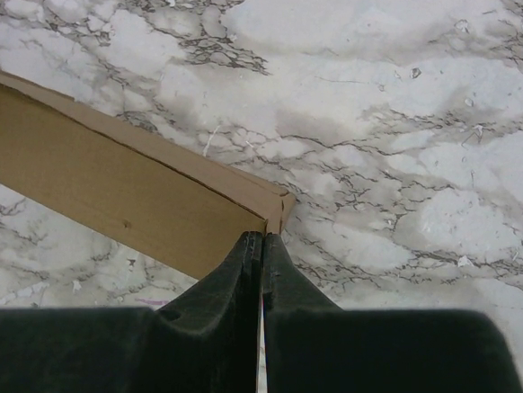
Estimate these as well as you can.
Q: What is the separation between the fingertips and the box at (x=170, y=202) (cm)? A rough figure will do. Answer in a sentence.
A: The gap from the gripper tips to the box at (x=170, y=202) is around 6 cm.
